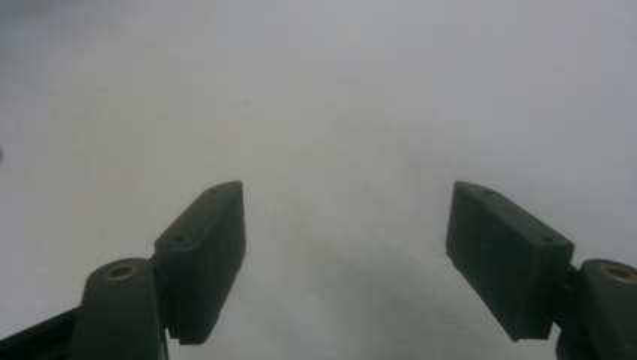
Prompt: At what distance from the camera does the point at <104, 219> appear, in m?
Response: 0.147

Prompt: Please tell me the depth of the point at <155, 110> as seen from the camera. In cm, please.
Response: 18.4

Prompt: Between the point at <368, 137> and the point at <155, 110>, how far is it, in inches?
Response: 4.8

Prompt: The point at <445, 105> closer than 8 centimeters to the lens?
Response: no

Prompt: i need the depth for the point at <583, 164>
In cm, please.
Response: 14.5

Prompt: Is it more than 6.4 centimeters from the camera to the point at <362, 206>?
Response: yes

